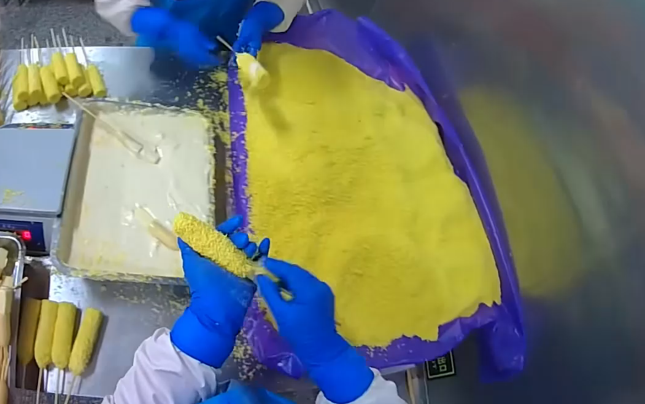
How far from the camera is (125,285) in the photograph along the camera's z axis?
0.617 metres

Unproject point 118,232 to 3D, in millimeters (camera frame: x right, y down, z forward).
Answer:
(-356, 60, 599)

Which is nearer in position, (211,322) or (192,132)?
(211,322)

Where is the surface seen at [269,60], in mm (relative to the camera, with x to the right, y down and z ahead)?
(-130, -369, 936)

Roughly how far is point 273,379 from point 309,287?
0.992 feet

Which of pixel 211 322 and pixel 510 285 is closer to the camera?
pixel 211 322

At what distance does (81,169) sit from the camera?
24.07 inches

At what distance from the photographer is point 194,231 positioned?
44.2 centimetres

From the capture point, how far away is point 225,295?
423 millimetres

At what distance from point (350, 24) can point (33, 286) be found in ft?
3.638

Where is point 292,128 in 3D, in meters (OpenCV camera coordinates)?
(-0.064, -0.161, 0.826)

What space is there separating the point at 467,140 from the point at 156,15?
821 mm

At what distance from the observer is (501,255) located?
833 mm

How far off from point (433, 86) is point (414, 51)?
0.871 feet

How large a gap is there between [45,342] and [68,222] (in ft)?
0.743

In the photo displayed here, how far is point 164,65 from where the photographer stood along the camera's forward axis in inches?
35.87

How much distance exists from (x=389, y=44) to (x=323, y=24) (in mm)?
222

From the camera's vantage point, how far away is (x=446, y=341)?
2.440 ft

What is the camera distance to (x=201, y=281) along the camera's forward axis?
42.7 centimetres

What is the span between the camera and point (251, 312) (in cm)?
64.9
